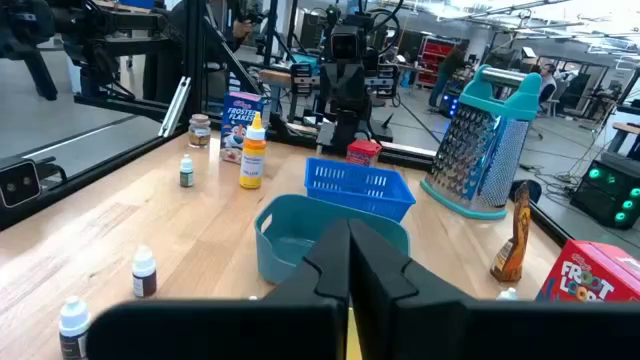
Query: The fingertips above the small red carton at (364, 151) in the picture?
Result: No
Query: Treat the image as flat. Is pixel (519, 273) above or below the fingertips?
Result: Below
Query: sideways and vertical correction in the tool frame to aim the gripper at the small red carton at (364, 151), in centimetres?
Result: Right: 6.4 centimetres / down: 9.1 centimetres
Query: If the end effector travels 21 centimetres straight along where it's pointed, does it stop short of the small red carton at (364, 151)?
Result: Yes
